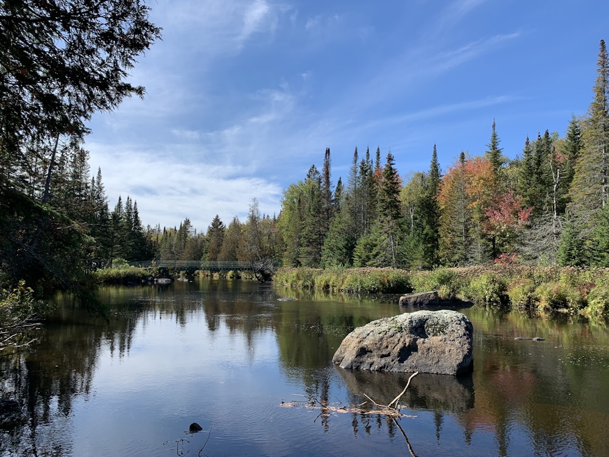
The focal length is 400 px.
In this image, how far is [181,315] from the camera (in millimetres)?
22828

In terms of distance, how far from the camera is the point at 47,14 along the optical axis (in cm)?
571

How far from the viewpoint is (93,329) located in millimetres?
17312

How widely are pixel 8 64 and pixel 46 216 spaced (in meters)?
2.65

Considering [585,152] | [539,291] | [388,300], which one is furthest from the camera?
[585,152]

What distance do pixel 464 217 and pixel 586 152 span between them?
40.2ft

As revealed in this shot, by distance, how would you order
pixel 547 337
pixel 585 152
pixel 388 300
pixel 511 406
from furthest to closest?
pixel 585 152 → pixel 388 300 → pixel 547 337 → pixel 511 406

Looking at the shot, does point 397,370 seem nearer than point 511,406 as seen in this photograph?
No

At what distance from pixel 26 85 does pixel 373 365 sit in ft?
32.6

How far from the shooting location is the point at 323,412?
8258 mm

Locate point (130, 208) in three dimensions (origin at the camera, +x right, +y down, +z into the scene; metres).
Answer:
(-34.02, -3.87, 78.44)

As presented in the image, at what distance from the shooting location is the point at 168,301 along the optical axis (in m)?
30.1

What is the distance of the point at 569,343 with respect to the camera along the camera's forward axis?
14188 millimetres

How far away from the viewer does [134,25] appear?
20.2 ft

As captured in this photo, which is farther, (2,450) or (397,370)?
(397,370)

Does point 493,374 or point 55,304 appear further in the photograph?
point 55,304

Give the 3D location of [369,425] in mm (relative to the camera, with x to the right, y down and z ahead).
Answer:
(1243, 3764, 7684)

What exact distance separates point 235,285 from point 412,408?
43.0m

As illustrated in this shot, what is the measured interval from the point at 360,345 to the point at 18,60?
9.99 metres

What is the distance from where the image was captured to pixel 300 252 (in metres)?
61.5

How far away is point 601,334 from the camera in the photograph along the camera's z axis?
15.9 metres

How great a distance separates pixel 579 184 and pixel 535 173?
29.1 feet

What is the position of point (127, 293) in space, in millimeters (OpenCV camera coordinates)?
(-15846, 5809, 35906)
